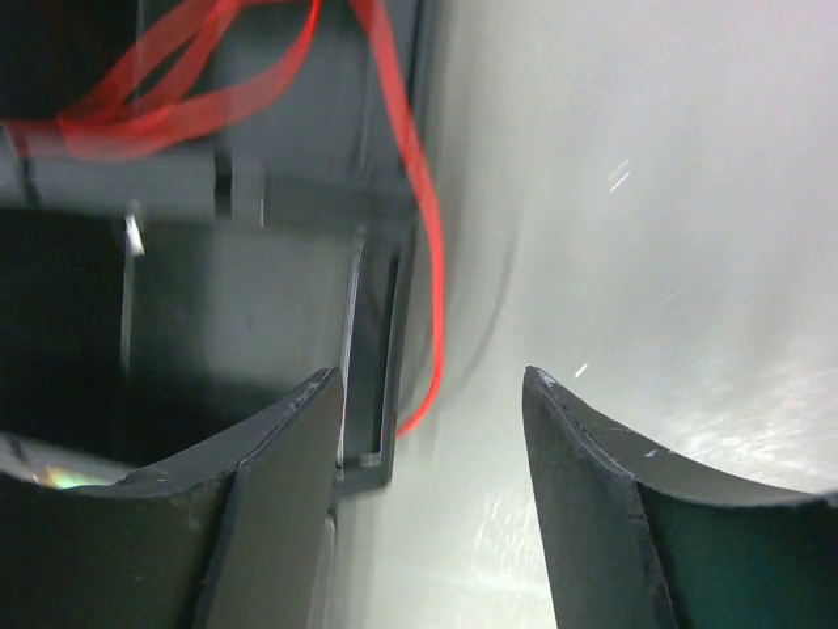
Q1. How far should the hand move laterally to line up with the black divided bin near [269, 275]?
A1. 8.3 cm to the left

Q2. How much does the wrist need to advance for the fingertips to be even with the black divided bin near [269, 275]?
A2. about 10.3 cm

